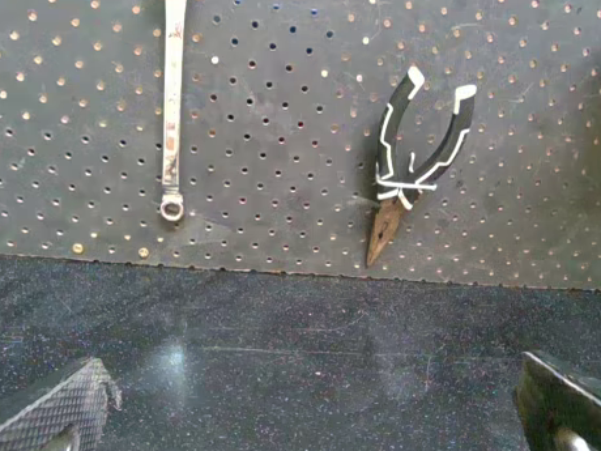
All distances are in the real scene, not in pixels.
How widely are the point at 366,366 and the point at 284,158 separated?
16.4 cm

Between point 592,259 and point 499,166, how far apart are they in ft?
0.47

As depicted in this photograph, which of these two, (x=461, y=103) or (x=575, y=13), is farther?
(x=575, y=13)

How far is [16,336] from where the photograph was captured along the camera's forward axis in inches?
10.88

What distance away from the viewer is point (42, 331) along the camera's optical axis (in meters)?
0.28

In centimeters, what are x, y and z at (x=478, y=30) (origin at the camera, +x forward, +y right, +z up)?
(29.8, 12.7, 13.8)

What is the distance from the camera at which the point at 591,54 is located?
312 millimetres

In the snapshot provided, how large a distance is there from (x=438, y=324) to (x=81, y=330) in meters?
0.27

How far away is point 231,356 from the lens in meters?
0.29

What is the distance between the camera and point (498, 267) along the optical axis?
0.39 meters

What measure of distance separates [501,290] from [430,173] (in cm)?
16.8

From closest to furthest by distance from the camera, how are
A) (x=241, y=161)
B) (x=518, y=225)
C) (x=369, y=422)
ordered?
(x=369, y=422) < (x=241, y=161) < (x=518, y=225)

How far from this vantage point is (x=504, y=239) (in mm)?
377

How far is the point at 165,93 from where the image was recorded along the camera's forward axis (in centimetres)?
29.4

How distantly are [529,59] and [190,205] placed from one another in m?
0.28

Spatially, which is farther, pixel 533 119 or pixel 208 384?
pixel 533 119

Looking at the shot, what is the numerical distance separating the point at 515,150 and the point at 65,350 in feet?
1.19

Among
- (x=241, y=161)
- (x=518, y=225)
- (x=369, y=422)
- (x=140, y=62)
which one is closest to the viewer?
(x=369, y=422)

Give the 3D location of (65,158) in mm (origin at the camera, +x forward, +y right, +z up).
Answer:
(313, -174, 49)

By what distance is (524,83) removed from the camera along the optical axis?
318mm

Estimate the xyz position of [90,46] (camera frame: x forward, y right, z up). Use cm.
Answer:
(28.1, -14.0, 12.0)

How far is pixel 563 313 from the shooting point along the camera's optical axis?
1.242ft

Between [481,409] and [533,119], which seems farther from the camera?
[533,119]
